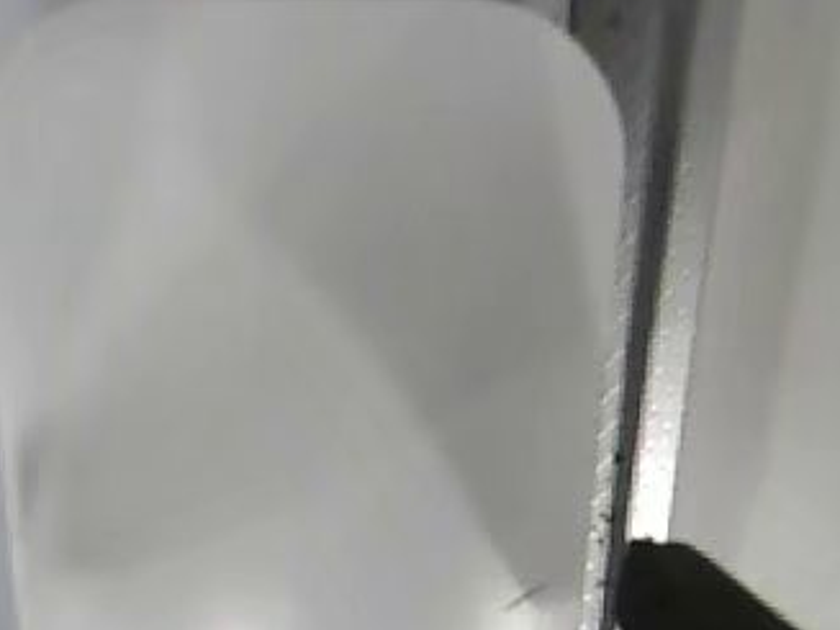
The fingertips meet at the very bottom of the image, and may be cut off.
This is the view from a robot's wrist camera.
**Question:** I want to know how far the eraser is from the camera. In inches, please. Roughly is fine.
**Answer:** 5 inches

